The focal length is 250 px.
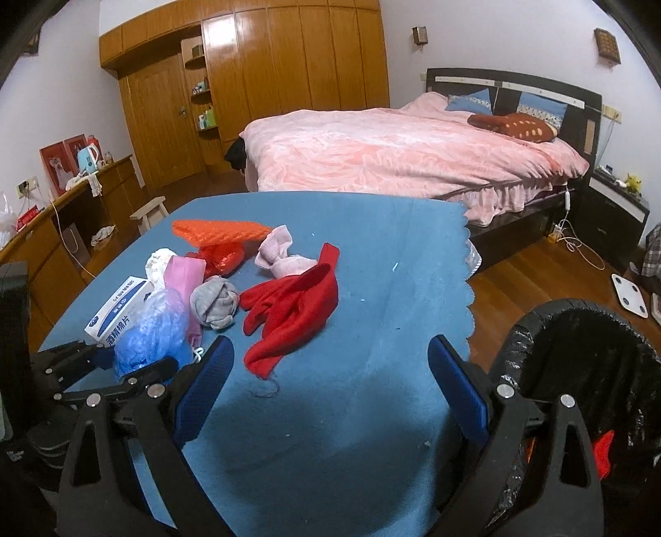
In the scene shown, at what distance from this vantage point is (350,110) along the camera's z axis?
285.7 cm

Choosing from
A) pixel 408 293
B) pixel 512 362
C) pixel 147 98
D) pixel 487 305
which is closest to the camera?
pixel 512 362

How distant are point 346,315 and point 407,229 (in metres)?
0.164

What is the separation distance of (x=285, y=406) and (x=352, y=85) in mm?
3551

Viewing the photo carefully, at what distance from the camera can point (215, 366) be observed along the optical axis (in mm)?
92

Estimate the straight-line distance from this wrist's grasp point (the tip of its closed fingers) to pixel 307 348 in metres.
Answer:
0.079

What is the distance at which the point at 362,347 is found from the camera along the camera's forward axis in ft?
0.647

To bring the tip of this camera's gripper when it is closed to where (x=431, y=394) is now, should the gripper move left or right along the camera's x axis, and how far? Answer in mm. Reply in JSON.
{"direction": "right", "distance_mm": 71}

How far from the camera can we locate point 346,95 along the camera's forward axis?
270.9 cm

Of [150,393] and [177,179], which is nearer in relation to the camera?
[150,393]

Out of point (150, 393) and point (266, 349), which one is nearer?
point (150, 393)

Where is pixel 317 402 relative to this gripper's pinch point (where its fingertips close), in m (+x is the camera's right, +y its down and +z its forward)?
(-0.011, 0.056, 0.033)

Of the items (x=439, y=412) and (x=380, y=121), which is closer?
(x=439, y=412)

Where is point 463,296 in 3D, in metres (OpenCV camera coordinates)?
(0.135, 0.026, 0.234)

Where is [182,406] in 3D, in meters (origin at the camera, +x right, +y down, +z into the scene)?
(-0.048, 0.044, 0.063)

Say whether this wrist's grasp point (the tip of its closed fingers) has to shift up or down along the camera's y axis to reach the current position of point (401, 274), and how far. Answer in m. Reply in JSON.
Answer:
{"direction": "up", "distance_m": 0.033}

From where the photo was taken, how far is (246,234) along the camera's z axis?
27.5cm

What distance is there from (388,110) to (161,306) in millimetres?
2141

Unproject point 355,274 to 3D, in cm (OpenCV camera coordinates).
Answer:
(2.5, 0.3, 26.7)

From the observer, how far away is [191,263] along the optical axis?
21.3 centimetres

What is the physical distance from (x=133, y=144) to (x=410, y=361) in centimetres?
403.3

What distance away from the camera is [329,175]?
58.6 cm

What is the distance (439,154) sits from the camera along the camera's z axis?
2.141 ft

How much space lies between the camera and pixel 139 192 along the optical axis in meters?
1.720

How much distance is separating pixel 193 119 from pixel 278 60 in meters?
1.304

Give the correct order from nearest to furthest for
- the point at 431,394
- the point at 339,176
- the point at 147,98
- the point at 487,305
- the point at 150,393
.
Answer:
the point at 150,393, the point at 431,394, the point at 339,176, the point at 487,305, the point at 147,98

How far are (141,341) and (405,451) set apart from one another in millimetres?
209
